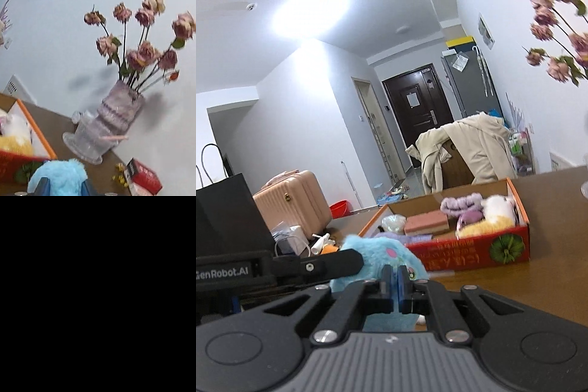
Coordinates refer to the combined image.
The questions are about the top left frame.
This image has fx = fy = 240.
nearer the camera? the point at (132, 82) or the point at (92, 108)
the point at (132, 82)
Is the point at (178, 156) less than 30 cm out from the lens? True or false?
false
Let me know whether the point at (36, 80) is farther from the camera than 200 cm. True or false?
false
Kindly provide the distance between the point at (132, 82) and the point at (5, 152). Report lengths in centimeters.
57.1 cm
